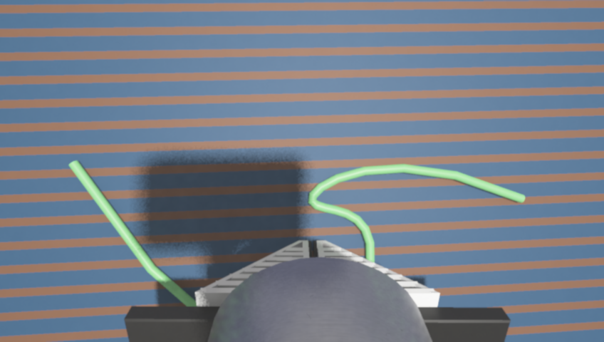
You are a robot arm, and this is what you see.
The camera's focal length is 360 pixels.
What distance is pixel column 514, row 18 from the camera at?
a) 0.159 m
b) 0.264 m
a
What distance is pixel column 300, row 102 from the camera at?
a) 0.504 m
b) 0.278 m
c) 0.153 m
c
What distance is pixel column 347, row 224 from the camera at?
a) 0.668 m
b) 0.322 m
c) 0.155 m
c
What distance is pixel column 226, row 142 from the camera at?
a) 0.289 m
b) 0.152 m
b
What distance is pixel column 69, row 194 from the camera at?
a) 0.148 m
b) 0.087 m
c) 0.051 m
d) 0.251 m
a
